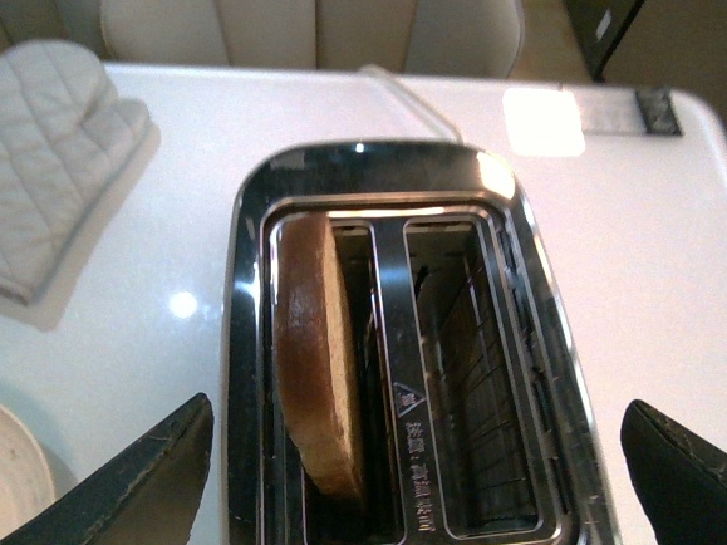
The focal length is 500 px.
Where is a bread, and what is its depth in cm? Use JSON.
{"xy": [315, 359], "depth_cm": 16.3}
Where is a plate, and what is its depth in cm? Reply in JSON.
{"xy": [14, 486], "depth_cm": 33.9}
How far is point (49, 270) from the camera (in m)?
0.405
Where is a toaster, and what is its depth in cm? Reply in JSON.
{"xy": [507, 398], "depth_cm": 22.6}
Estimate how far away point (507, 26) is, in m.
0.596
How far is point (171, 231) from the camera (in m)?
0.454
